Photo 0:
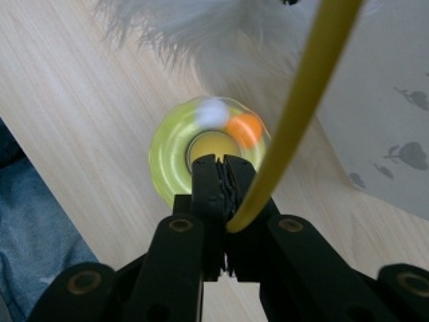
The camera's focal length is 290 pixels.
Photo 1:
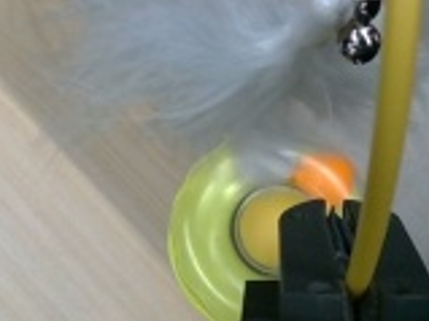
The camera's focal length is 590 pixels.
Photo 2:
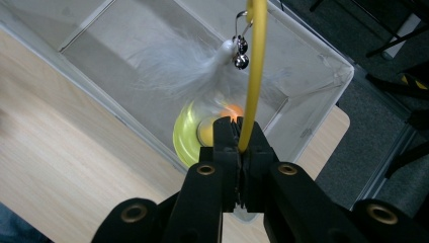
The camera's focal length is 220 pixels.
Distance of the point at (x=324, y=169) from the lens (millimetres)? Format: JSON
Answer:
{"result_mm": 1178}
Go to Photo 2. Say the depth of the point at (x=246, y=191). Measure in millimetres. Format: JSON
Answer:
{"result_mm": 83}
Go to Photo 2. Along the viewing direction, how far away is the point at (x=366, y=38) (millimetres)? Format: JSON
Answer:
{"result_mm": 1280}
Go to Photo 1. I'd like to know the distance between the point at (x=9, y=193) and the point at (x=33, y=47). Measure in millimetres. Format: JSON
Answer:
{"result_mm": 125}
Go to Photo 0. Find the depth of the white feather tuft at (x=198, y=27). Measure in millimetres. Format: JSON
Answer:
{"result_mm": 280}
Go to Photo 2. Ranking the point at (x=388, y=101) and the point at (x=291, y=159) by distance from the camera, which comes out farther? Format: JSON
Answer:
{"result": "point at (x=388, y=101)"}
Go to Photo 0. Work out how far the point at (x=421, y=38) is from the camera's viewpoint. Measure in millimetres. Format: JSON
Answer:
{"result_mm": 137}
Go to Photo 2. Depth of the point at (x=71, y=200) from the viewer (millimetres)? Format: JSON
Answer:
{"result_mm": 440}
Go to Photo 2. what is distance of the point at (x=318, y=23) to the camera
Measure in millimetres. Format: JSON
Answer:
{"result_mm": 1258}
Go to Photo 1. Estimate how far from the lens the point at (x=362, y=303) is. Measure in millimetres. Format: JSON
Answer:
{"result_mm": 83}
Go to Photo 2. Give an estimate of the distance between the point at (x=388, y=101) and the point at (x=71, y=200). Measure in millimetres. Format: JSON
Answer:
{"result_mm": 1556}
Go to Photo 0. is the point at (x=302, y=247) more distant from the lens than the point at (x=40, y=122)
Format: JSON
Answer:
{"result": false}
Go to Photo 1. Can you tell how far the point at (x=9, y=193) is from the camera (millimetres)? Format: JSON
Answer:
{"result_mm": 507}
